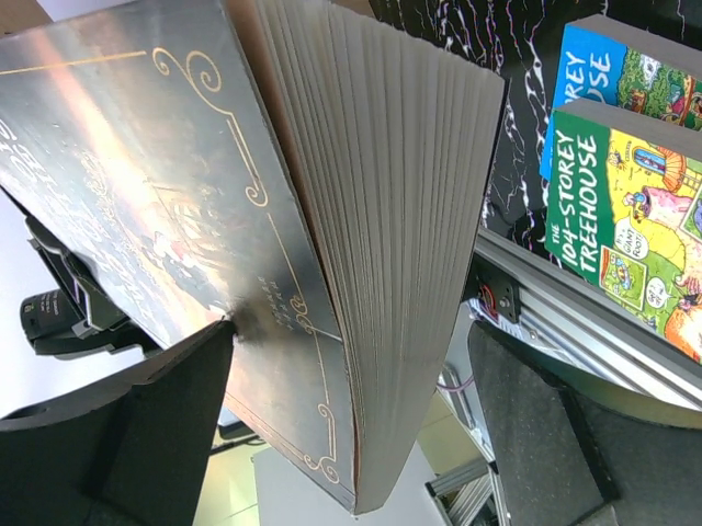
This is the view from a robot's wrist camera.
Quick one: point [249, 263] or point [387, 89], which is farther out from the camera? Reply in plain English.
Point [249, 263].
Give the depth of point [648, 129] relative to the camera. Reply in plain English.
Close to 25.0 centimeters.
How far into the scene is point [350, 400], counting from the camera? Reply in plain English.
Close to 11.9 centimeters.
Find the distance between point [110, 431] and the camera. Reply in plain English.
Its depth is about 7.3 centimeters.
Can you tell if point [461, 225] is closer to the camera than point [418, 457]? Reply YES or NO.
YES
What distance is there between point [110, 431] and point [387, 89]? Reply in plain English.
Estimated: 8.2 centimeters.
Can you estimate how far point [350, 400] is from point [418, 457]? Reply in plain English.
Just about 280.5 centimeters.
